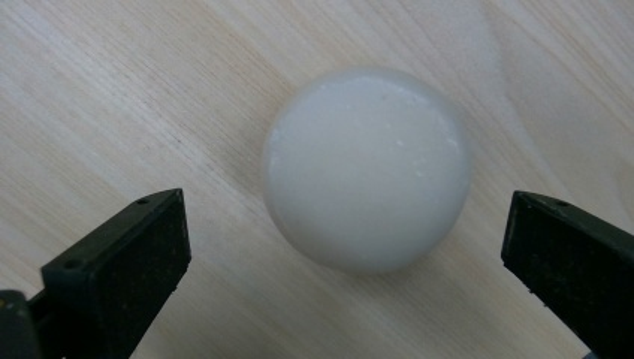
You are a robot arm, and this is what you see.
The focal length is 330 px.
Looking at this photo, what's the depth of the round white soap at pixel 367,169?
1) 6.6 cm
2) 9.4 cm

2

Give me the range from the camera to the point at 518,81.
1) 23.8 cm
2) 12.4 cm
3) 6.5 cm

2

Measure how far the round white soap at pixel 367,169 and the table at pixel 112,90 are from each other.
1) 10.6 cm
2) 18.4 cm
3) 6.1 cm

1

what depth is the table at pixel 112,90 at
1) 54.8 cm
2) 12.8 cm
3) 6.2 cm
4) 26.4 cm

2

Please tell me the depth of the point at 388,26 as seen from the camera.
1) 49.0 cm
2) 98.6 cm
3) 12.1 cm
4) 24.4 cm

3

